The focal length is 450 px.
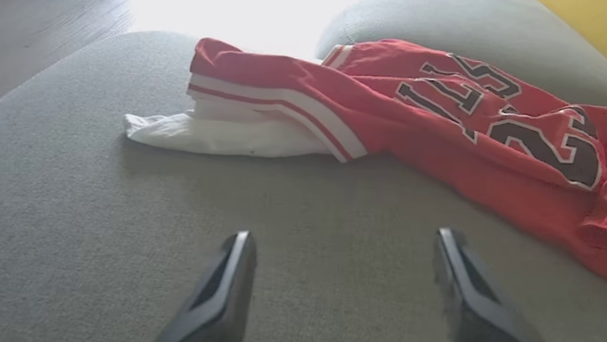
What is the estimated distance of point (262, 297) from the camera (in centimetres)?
21.5

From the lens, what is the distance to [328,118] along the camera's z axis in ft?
0.934

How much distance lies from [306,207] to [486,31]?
0.589 m

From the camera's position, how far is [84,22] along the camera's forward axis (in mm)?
1280

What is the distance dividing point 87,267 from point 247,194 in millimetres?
90

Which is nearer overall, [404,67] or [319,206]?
[319,206]

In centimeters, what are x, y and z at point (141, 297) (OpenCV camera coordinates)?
(-7.2, 5.6, 20.8)

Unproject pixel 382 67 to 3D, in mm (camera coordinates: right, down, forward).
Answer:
(65, -86, 371)

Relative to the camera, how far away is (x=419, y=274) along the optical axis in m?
0.239

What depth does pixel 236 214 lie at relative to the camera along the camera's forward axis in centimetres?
25.4

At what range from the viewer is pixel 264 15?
1.593m

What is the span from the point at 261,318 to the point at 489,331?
148mm

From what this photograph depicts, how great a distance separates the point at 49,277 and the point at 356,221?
0.505 feet

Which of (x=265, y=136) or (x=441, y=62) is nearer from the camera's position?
(x=265, y=136)

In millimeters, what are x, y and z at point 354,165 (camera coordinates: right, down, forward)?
(34, -3, 302)

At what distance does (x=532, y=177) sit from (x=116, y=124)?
0.909 feet

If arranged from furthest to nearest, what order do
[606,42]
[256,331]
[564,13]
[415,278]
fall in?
[564,13], [606,42], [415,278], [256,331]

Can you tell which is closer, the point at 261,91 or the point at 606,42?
the point at 261,91

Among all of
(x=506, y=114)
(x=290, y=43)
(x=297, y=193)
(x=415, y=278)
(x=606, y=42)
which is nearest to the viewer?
(x=415, y=278)

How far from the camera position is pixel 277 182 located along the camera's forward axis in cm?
27.8

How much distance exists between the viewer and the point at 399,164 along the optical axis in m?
0.312

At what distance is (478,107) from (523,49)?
17.32 inches

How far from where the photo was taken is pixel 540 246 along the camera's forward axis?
0.880 feet
